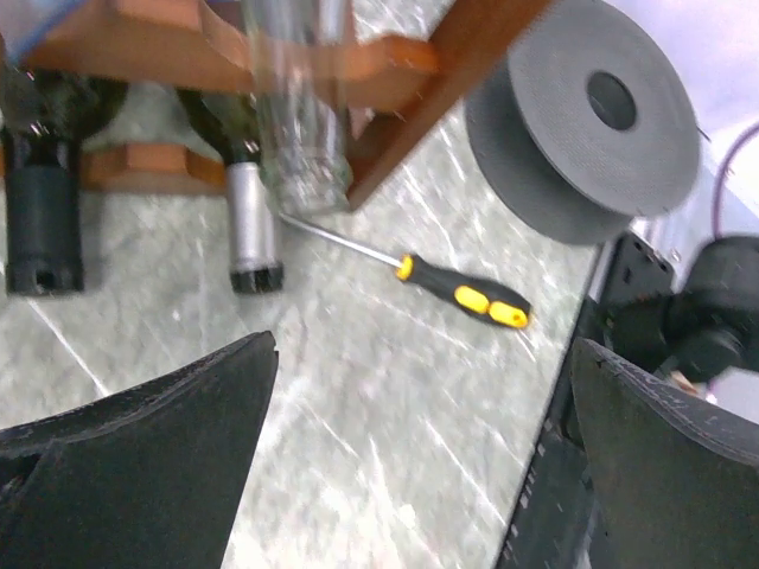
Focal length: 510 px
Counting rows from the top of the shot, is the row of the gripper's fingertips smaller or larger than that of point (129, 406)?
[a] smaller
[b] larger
a
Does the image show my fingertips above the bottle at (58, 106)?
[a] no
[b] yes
a
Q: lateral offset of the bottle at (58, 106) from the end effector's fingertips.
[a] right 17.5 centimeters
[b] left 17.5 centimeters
b
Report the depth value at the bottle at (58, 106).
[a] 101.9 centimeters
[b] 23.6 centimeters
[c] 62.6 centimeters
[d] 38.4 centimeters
b
